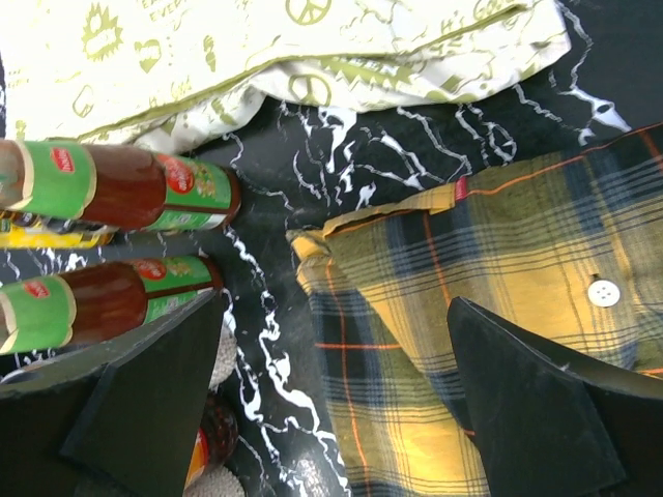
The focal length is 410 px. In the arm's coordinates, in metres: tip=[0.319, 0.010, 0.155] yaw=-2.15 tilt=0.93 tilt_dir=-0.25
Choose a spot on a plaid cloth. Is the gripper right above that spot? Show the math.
Plaid cloth: at (516, 238)
Where the gripper would land: (398, 284)
Gap right in the picture ≈ 0.063 m
Gap up in the picture ≈ 0.026 m
Picture right, in the arm's axes = (cos(yaw), sin(yaw)) = (cos(-2.15), sin(-2.15)) = (-0.547, -0.837)
Picture up, in the arm's axes = (-sin(yaw), cos(yaw)) = (0.837, -0.547)
Move = gap right × picture right + gap up × picture up = 0.063 × (-0.547, -0.837) + 0.026 × (0.837, -0.547) = (-0.013, -0.067) m
New position = tip + move = (0.319, 0.010) + (-0.013, -0.067) = (0.306, -0.057) m
Length of the move = √((-0.013)² + (-0.067)²) = 0.068 m
Lined up (within 0.02 m)? 0.068 ≥ 0.02, so no
